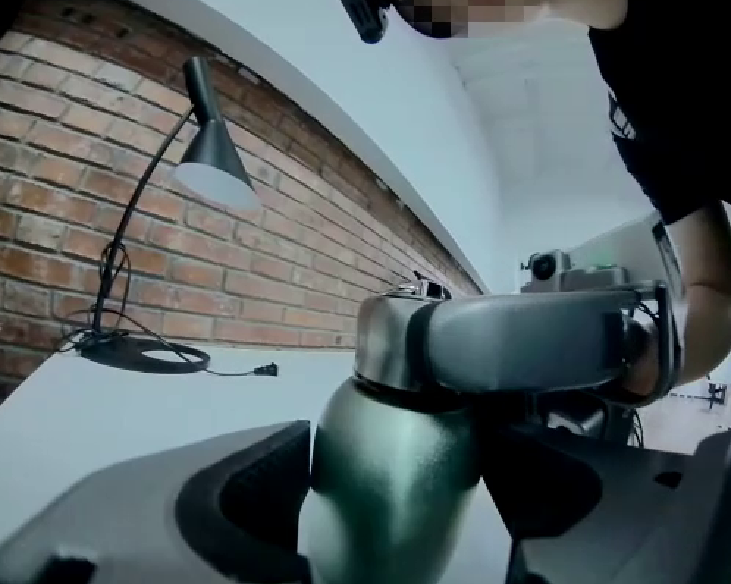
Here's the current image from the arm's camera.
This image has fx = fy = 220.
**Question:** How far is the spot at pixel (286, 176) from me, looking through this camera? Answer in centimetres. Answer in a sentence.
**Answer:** In camera coordinates, the spot at pixel (286, 176) has a depth of 60.2 cm.

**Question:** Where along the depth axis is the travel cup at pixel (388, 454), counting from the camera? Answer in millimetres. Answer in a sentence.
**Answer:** The distance from the camera to the travel cup at pixel (388, 454) is 66 mm.

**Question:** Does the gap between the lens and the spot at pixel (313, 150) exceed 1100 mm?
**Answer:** no

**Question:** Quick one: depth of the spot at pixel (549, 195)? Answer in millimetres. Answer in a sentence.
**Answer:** The range from the camera to the spot at pixel (549, 195) is 2158 mm.

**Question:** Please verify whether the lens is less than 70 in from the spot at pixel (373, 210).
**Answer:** yes

